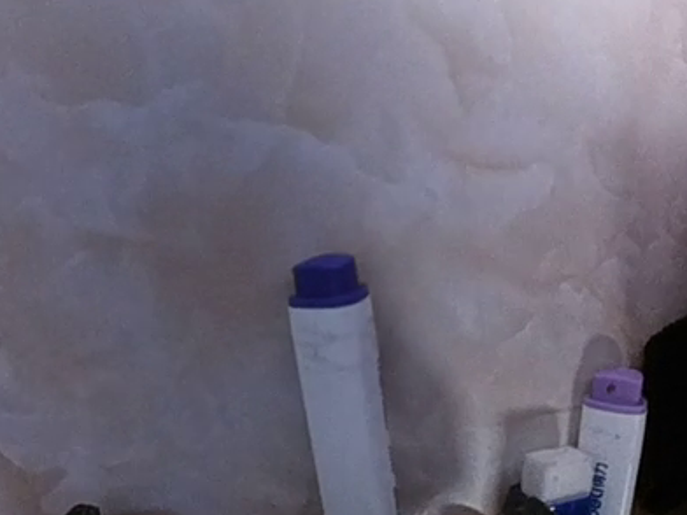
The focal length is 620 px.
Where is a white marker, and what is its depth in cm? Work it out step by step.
Pixel: (330, 307)
Edge pixels: (315, 459), (388, 449)
Span in pixels = sqrt((388 - 315)^2 + (459 - 449)^2) = 74 px
Physical span ≈ 1.2 cm
Depth = focal length * physical span / span in pixels = 620 * 1.2 / 74 = 10.1 cm
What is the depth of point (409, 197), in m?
0.104
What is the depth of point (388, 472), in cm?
9.7
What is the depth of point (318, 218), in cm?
10.2
